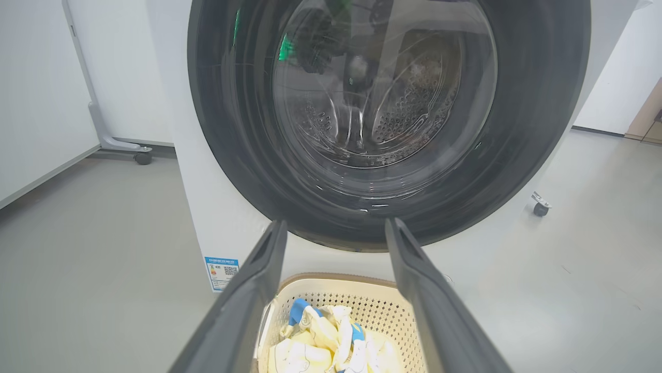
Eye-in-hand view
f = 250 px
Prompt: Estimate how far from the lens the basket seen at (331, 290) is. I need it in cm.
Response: About 47.3 cm.

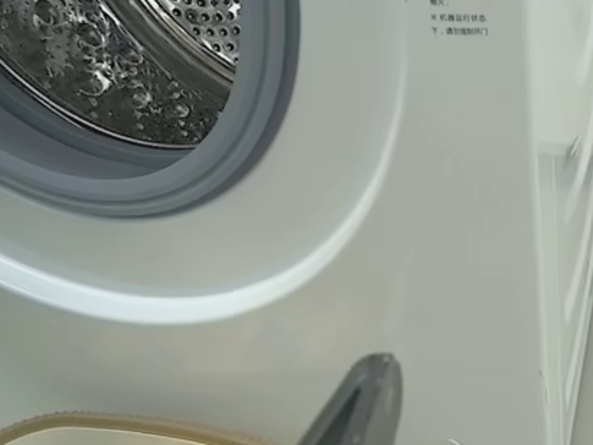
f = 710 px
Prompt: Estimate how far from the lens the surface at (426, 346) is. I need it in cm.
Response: About 43.6 cm.

